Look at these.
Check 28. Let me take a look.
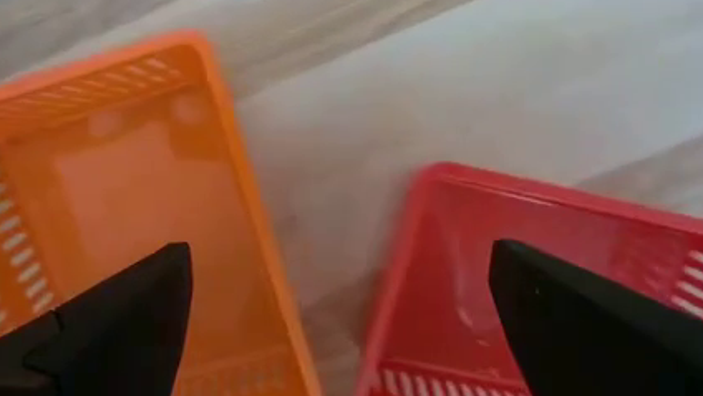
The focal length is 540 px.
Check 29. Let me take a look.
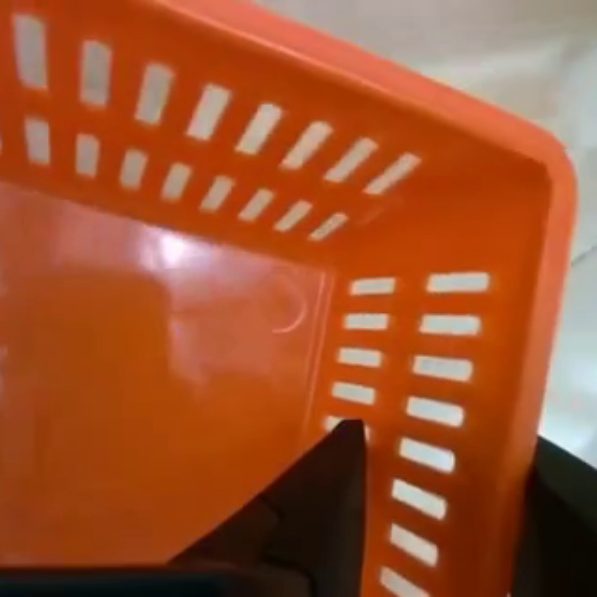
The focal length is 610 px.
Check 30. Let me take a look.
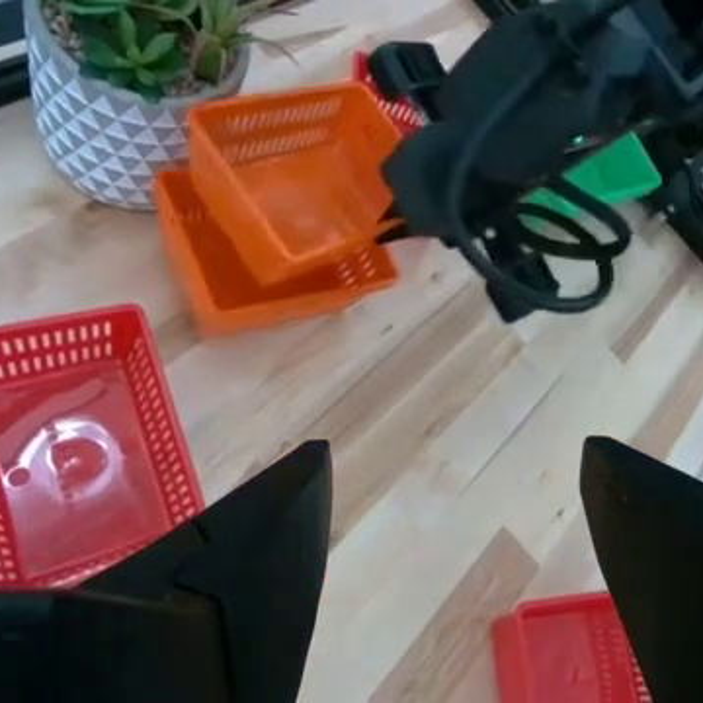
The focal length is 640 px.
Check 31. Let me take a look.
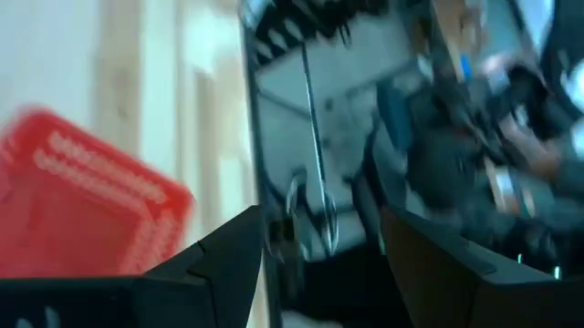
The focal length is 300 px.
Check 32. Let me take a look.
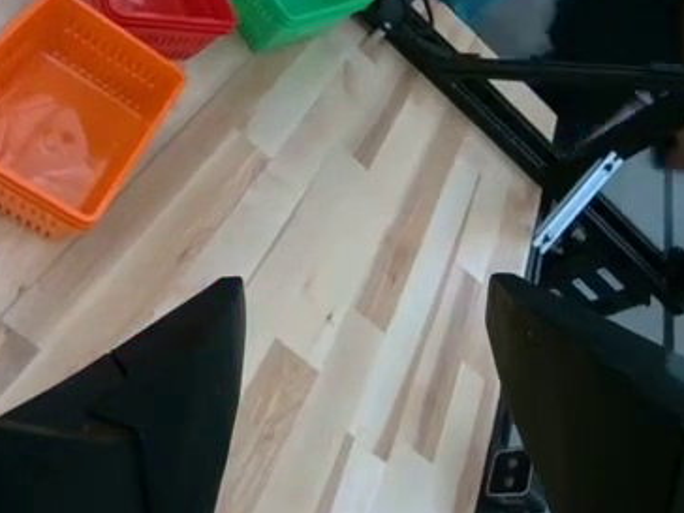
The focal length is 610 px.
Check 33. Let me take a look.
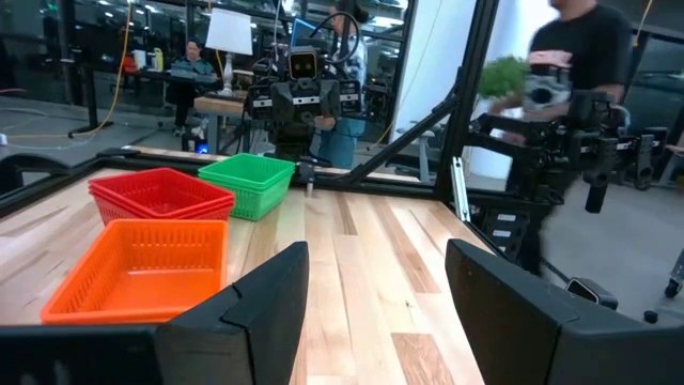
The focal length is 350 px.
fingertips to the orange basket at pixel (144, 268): 35 cm
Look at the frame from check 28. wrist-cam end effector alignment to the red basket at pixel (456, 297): 6 cm to the right, 8 cm down
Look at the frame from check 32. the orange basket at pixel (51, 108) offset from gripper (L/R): 21 cm to the left
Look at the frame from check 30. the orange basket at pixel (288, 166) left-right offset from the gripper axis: 10 cm to the left
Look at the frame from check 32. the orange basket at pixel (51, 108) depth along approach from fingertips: 36 cm
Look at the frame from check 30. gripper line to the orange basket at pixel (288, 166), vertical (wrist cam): 3 cm up
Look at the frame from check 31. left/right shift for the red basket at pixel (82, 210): 16 cm to the left
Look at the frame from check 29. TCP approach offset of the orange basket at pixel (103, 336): 3 cm
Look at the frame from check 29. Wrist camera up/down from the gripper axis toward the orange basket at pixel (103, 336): up
